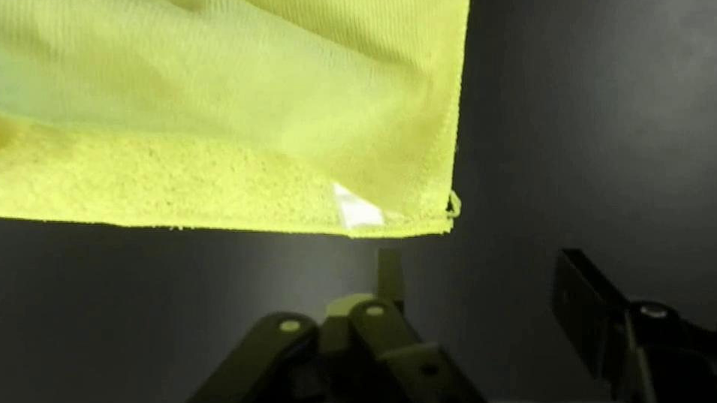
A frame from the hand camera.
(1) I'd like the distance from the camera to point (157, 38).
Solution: 18.7 cm
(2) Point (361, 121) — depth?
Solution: 21.3 cm
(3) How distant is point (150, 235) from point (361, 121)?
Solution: 10.4 cm
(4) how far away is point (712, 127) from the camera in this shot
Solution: 22.5 cm
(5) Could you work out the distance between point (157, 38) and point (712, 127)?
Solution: 22.0 cm
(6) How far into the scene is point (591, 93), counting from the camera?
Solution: 22.2 cm
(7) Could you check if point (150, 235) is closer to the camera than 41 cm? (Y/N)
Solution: Y
